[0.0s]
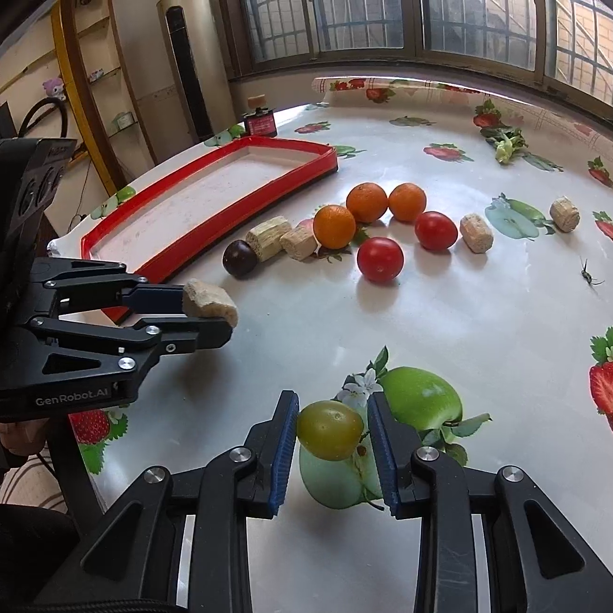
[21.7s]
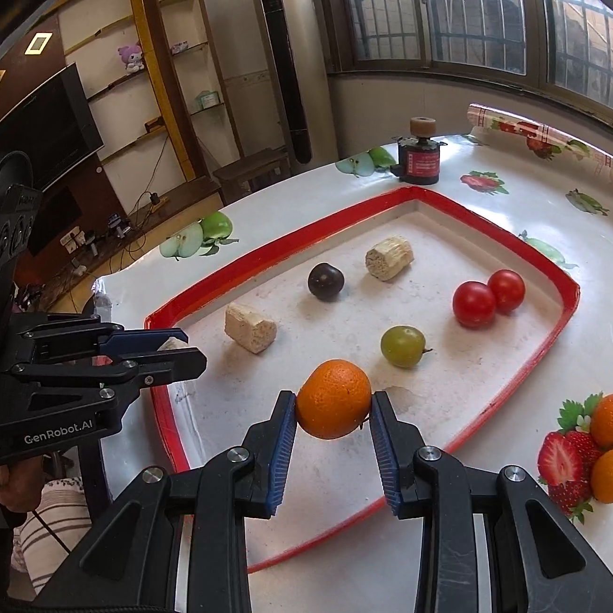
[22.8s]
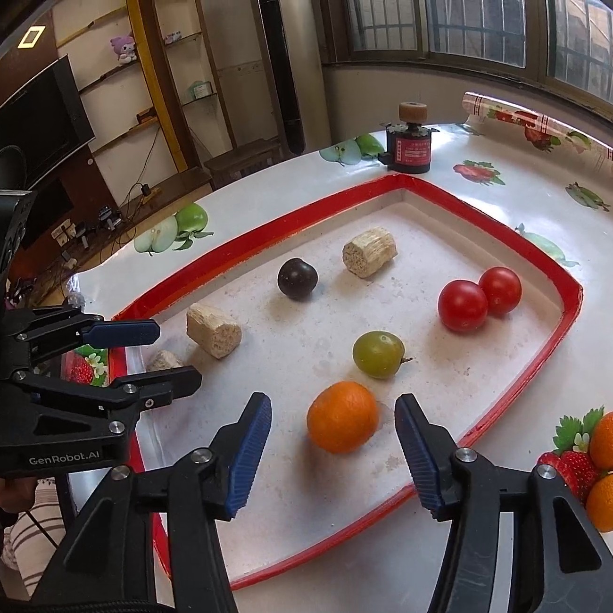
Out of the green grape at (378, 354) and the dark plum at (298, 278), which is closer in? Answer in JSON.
{"value": "green grape"}
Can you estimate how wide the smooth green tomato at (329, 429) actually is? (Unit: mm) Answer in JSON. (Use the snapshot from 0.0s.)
{"value_mm": 26}
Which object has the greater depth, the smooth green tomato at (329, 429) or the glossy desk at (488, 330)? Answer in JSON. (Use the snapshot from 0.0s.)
{"value": "glossy desk"}
